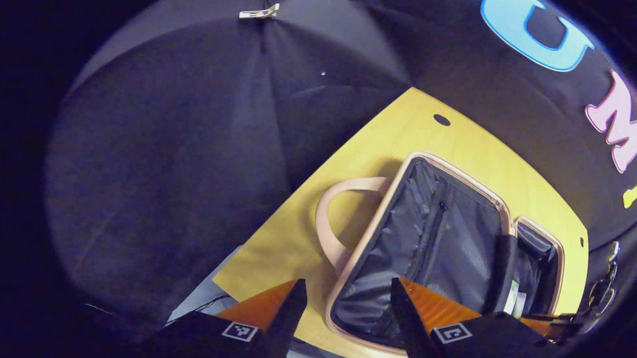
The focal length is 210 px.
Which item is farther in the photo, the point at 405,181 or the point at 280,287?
the point at 405,181

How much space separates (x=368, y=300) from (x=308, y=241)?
11.6 cm

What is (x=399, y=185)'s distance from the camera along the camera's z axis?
0.262 metres

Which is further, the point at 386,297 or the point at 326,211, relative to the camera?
the point at 326,211

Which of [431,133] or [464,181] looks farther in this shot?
[431,133]

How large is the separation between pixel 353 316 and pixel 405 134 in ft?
1.308

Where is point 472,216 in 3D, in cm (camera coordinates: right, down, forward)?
(24.7, 6.7, 25.8)

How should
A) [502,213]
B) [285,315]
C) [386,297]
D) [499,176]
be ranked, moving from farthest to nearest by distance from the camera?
[499,176]
[502,213]
[386,297]
[285,315]

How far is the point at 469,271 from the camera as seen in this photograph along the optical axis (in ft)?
0.673

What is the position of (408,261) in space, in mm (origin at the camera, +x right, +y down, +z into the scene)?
(107, 115, 216)

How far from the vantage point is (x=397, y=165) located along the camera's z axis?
1.163 ft

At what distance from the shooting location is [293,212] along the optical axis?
0.929 feet

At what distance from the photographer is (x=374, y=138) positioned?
38.9cm

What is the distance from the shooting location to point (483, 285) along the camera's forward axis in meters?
0.189

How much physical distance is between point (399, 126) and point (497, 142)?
1.198 feet

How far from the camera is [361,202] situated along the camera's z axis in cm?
30.2

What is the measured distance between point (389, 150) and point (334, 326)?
1.126 ft

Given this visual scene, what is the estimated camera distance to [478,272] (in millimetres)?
202

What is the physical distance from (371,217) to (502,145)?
544 mm

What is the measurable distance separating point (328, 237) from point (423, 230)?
0.129 meters

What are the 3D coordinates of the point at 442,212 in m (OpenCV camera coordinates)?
(0.181, 0.056, 0.260)

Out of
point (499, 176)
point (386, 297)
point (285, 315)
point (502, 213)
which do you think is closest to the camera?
point (285, 315)

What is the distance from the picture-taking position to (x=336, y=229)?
0.275 m
